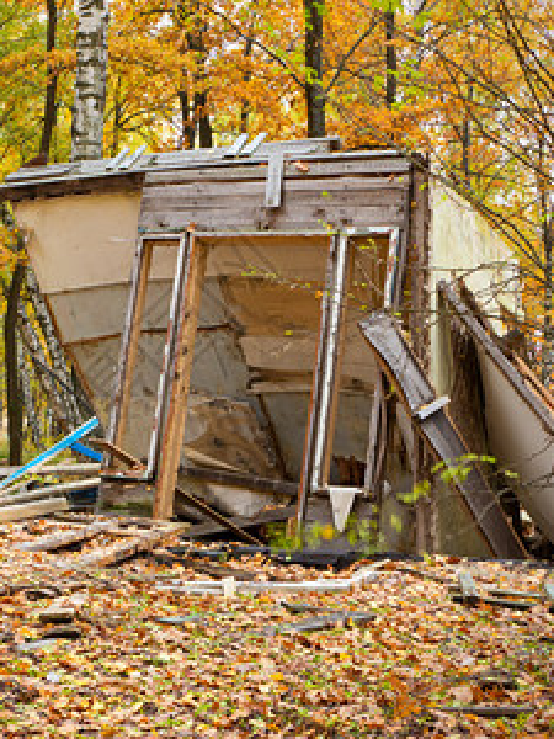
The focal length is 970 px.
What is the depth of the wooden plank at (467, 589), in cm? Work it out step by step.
Edges: (461, 570), (473, 604)
True span ~ 25.4 cm
Apparent span = sqrt((473 - 461)**2 + (604 - 570)**2) = 36 px
Depth = focal length * true span / apparent span = 970 * 25.4 / 36 = 684.4 cm
